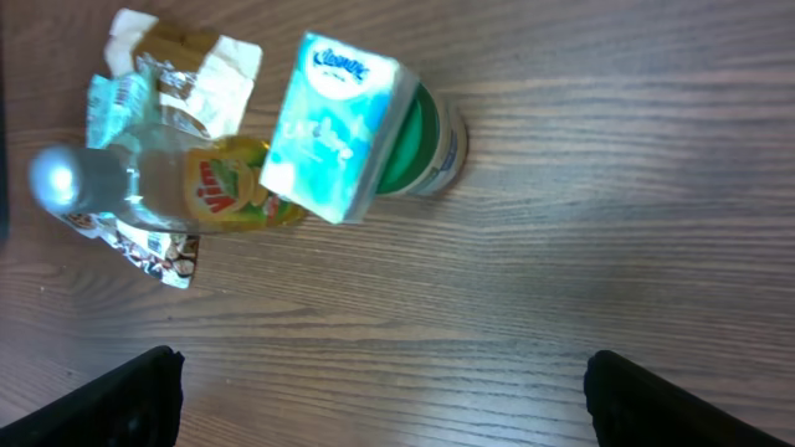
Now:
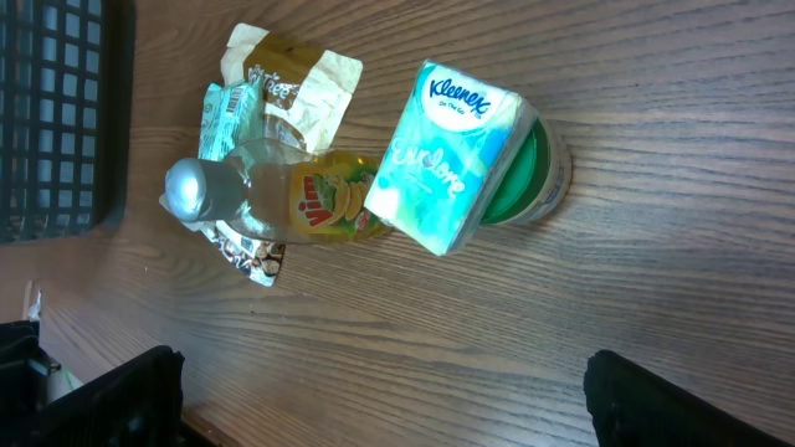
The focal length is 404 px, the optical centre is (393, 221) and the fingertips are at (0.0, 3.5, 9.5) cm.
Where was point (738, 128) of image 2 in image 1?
[603, 90]
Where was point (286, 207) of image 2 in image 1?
[181, 194]
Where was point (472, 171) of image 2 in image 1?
[359, 137]
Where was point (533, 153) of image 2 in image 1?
[420, 118]
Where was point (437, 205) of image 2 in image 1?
[329, 173]
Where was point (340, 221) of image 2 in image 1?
[247, 207]
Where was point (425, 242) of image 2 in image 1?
[323, 213]
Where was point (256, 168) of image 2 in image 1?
[142, 154]
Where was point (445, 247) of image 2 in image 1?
[341, 215]
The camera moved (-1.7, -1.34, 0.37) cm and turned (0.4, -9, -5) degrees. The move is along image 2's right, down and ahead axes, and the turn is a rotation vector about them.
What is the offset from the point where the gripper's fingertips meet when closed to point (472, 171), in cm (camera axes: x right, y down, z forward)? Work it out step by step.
Match in image 1: (359, 137)
Lens distortion: small
With the camera's turn undone = (359, 137) rotated by (-0.4, 9, 5) degrees = (430, 140)
Shift in x = 430 - 472 = -42 px
Pixels from centre = 430 - 393 = 37 px
Depth = (focal length · move right - pixels from centre · move ahead) / shift = (404 · (-1.7) - 37 · 0.37) / (-42) = (-686.8 - 13.69) / (-42) = -700.49 / (-42) = 16.7 cm
Right of the camera = (x - centre x) · depth / focal length = (472 - 393) · 16.7 / 404 = 3.3 cm
Down from the camera = (y - centre y) · depth / focal length = (171 - 221) · 16.7 / 404 = -2.1 cm
From the fingertips = (right, down, depth) - fingertips = (3.3, -2.1, 16.7) - (0.0, 3.5, 9.5) = (3.3, -5.6, 7.2) cm
Between the fingers? no
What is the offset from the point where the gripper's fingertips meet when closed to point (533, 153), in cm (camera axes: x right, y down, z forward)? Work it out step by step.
Match in image 1: (420, 118)
Lens distortion: small
With the camera's turn undone = (420, 118) rotated by (-0.4, 9, 5) degrees = (494, 124)
Shift in x = 494 - 533 = -39 px
Pixels from centre = 494 - 393 = 101 px
Depth = (focal length · move right - pixels from centre · move ahead) / shift = (404 · (-1.7) - 101 · 0.37) / (-39) = (-686.8 - 37.37) / (-39) = -724.17 / (-39) = 18.6 cm
Right of the camera = (x - centre x) · depth / focal length = (533 - 393) · 18.6 / 404 = 6.4 cm
Down from the camera = (y - centre y) · depth / focal length = (153 - 221) · 18.6 / 404 = -3.1 cm
From the fingertips = (right, down, depth) - fingertips = (6.4, -3.1, 18.6) - (0.0, 3.5, 9.5) = (6.4, -6.6, 9.1) cm
Between the fingers? no
